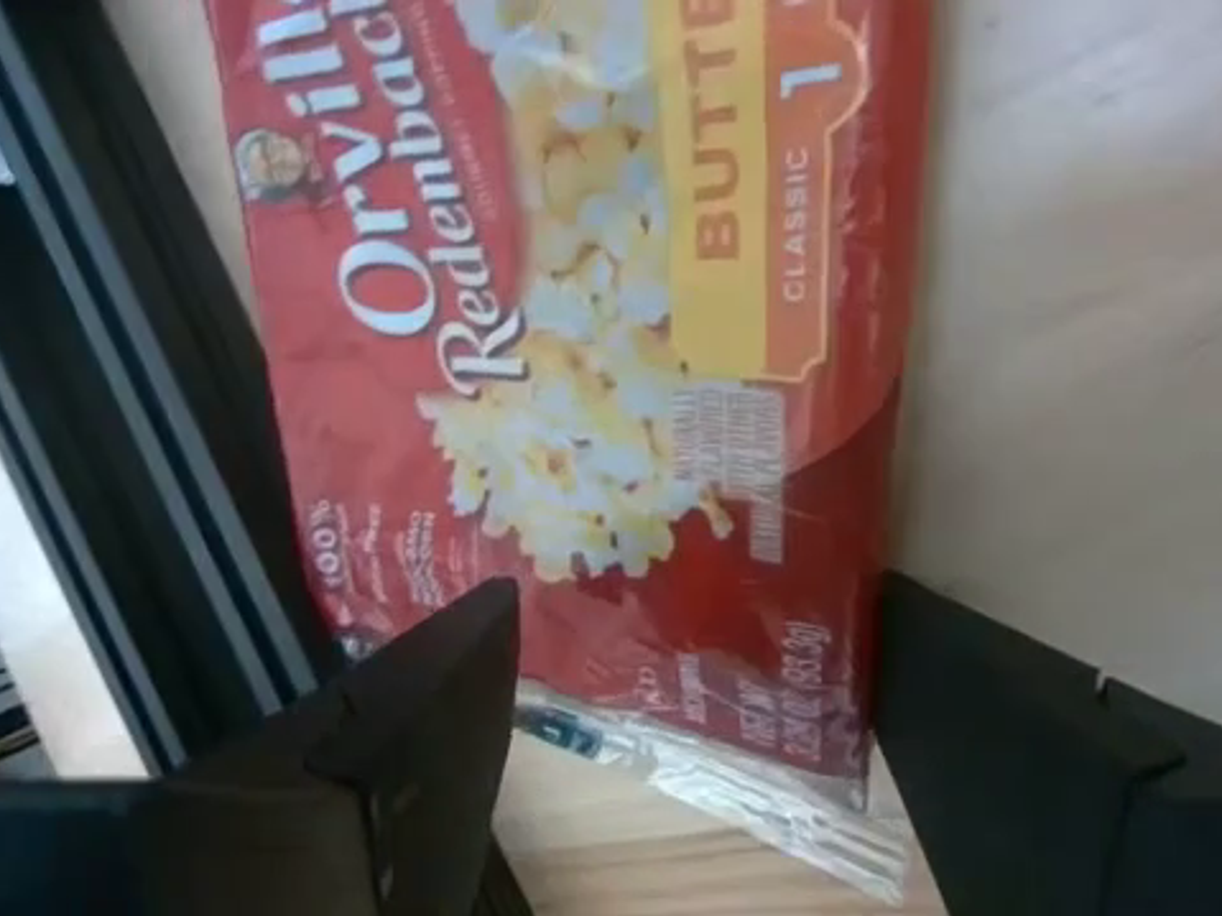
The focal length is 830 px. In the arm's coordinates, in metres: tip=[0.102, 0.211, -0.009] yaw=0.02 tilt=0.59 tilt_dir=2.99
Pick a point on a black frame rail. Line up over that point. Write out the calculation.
Black frame rail: pixel (82, 384)
Going straight down, the gripper lands at: (700, 611)
Offset right in the picture ≈ -0.122 m
Offset up in the picture ≈ 0.023 m
Picture right, in the arm's axes = (cos(yaw), sin(yaw)) = (cos(0.02), sin(0.02)) = (1.000, 0.020)
Picture up, in the arm's axes = (-sin(yaw), cos(yaw)) = (-0.020, 1.000)
Move = offset right · picture right + offset up · picture up = -0.122 · (1.000, 0.020) + 0.023 · (-0.020, 1.000) = (-0.122, 0.021) m
Goal = tip + move = (0.102, 0.211) + (-0.122, 0.021) = (-0.020, 0.232) m
Distance to move = √((-0.122)² + 0.021²) = 0.124 m
Lined up before moving (within 0.02 m)? 0.124 ≥ 0.02, so no
